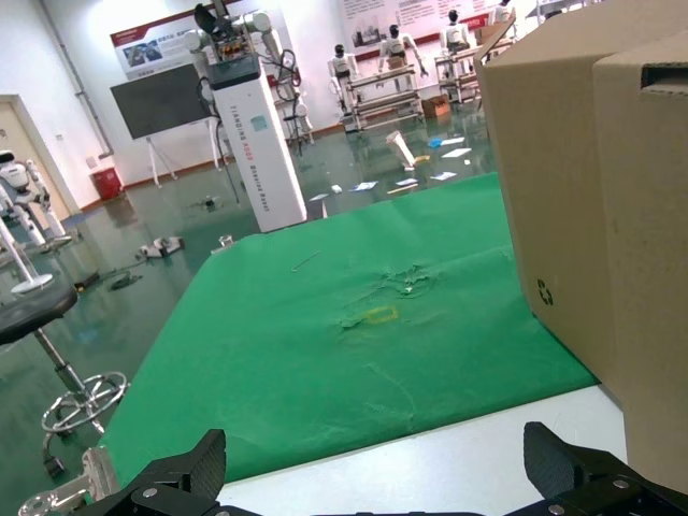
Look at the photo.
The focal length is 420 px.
What's the 3D distance point x=176, y=277 to point x=595, y=221? A rough figure will do.
254 cm

What's the 3D distance point x=160, y=129 to point x=419, y=49? A rough figure will do.
316 cm

What's the 3D distance point x=517, y=489 to point x=312, y=43? A rough figure will do.
527 cm

Distance of point x=188, y=134 from the lens? A rough figure will do.
490 cm

